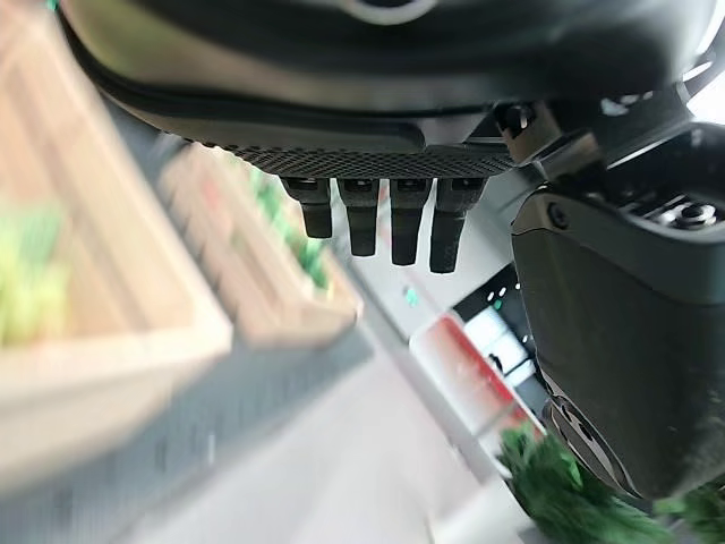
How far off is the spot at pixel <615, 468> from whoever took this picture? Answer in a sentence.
Along the camera's viewing axis, the spot at pixel <615, 468> is 8.1 cm out.
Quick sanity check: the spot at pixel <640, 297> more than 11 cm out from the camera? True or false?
false
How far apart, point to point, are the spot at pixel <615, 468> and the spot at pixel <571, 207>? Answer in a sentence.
The Euclidean distance from the spot at pixel <615, 468> to the spot at pixel <571, 207> measures 6.3 cm.
